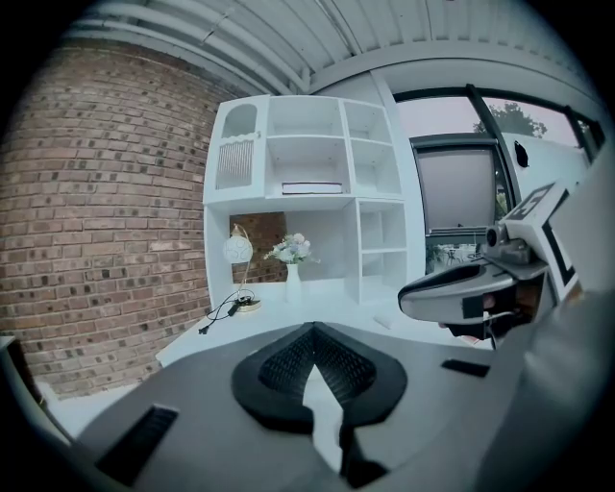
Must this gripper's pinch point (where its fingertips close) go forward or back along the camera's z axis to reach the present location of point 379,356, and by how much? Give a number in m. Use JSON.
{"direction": "back", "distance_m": 0.055}

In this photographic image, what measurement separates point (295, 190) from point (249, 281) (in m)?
0.76

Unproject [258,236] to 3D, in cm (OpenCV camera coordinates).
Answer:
(-41.0, -9.5, 110.3)

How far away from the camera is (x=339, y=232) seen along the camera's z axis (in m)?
1.15

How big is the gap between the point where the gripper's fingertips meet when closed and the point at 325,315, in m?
0.50

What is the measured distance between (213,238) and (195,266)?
0.27 m

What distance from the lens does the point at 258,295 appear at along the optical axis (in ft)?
2.63

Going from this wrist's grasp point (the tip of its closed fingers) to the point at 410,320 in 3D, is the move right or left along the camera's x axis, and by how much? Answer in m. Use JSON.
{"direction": "right", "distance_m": 0.359}

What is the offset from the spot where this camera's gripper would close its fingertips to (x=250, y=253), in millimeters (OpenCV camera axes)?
(-272, -34, 505)

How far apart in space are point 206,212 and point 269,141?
0.46m

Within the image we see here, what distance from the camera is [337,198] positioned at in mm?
637

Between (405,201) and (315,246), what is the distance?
75.6cm

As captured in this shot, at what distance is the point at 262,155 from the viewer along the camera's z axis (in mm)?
569

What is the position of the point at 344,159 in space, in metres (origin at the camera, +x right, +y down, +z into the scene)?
(0.172, -0.445, 0.648)

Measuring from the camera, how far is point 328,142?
0.65 metres

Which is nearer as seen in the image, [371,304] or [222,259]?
[371,304]

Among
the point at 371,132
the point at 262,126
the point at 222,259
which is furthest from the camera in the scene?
the point at 371,132

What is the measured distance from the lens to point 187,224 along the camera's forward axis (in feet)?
2.24

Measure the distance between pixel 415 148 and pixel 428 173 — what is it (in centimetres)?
24.0

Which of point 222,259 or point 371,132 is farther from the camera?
point 371,132

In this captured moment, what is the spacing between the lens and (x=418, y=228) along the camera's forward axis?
76.2 cm

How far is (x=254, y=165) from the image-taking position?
568mm

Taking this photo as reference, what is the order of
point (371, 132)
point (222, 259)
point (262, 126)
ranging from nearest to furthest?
point (262, 126), point (222, 259), point (371, 132)

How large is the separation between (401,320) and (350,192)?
57.2cm

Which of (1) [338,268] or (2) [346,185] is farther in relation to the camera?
(1) [338,268]

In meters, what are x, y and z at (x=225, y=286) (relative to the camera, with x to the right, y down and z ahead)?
(-0.460, 0.207, 0.711)

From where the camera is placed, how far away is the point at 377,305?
61.1 centimetres
